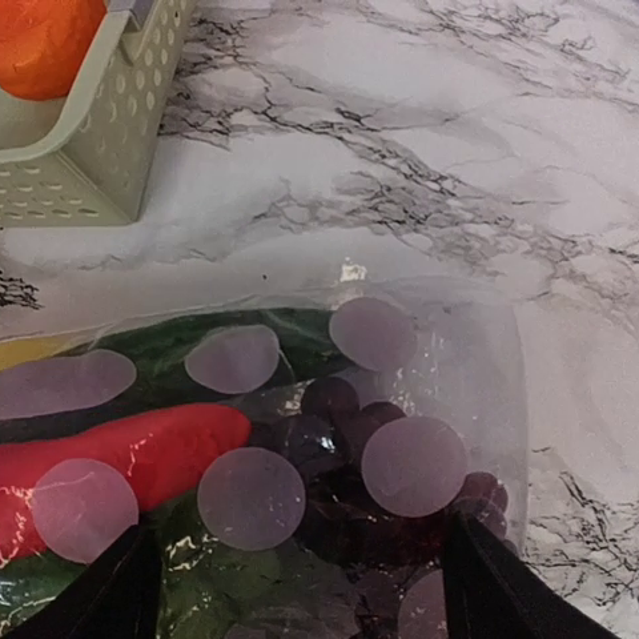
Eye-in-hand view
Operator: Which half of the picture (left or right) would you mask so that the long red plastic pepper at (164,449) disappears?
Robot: Left
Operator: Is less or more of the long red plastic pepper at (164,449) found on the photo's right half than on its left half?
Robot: Less
